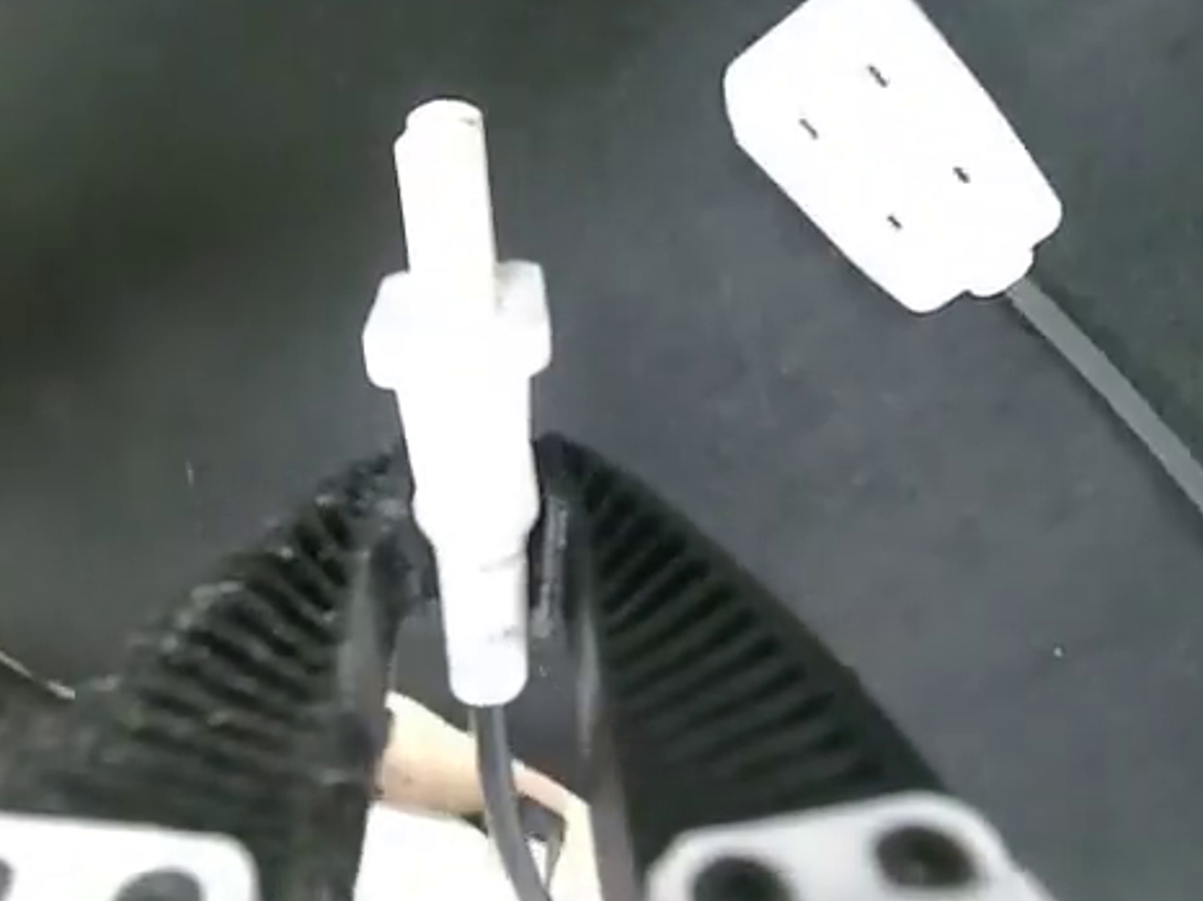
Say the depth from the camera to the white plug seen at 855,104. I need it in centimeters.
17.1 centimeters from the camera.
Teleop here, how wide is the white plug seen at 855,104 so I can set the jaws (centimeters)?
Close to 3.0 centimeters.
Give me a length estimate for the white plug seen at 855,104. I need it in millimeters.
My estimate is 56 millimeters.
